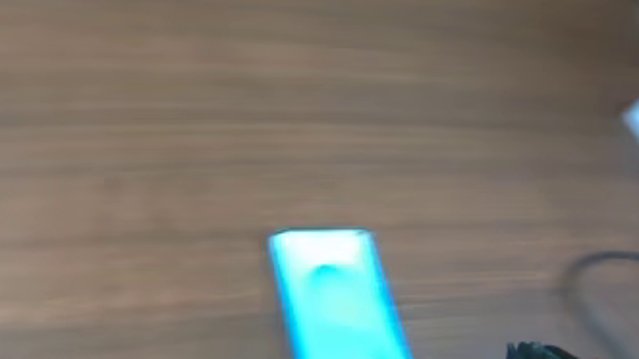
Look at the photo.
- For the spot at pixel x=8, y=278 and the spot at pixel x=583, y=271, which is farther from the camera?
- Given the spot at pixel x=8, y=278 and the spot at pixel x=583, y=271, the farther one from the lens is the spot at pixel x=583, y=271.
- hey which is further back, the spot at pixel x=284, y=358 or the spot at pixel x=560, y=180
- Ranking the spot at pixel x=284, y=358 and the spot at pixel x=560, y=180 by depth, the farther comes out as the spot at pixel x=560, y=180.
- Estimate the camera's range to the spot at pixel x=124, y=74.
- The camera sees the spot at pixel x=124, y=74 at a depth of 455 mm.
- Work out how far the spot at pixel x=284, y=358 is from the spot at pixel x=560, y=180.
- The distance of the spot at pixel x=284, y=358 from the spot at pixel x=560, y=180 is about 314 mm.
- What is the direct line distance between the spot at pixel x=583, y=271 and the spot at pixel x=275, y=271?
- As the crow flies, the spot at pixel x=583, y=271 to the spot at pixel x=275, y=271 is 250 mm.
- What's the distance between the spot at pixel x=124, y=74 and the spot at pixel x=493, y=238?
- The real-world distance between the spot at pixel x=124, y=74 and the spot at pixel x=493, y=238 is approximately 303 mm.
